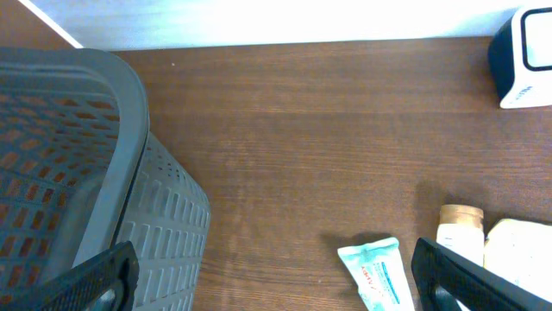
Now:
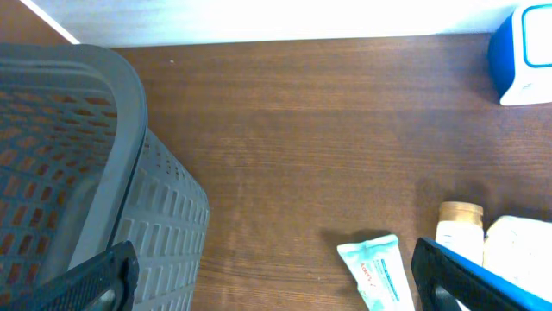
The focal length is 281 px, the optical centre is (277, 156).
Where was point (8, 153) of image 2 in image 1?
[10, 155]
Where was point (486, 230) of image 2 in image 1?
[486, 233]
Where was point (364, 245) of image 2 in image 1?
[364, 248]
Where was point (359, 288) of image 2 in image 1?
[359, 291]
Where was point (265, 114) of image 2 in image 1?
[265, 117]
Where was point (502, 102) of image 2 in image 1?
[502, 105]
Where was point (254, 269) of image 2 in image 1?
[255, 271]
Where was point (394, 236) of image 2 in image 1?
[395, 239]
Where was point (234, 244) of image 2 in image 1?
[234, 246]
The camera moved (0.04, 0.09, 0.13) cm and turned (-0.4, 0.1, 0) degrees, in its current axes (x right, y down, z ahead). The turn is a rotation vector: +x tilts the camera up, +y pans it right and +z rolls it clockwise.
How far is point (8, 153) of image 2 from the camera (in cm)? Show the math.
Same point in image 1: (10, 155)
Lens distortion: small
Without the rotation = (10, 155) rotated by (0.4, -0.1, 0) degrees = (9, 153)
Parallax in x = 9 - 8 = 1 px, too small to triangulate
Estimated depth ~ 33.3 cm
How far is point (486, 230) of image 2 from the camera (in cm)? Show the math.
Same point in image 1: (486, 233)
Lens distortion: small
Without the rotation = (486, 233) rotated by (0.4, -0.1, 0) degrees = (485, 231)
Parallax in x = 485 - 486 = -1 px, too small to triangulate
Estimated depth ~ 37.9 cm
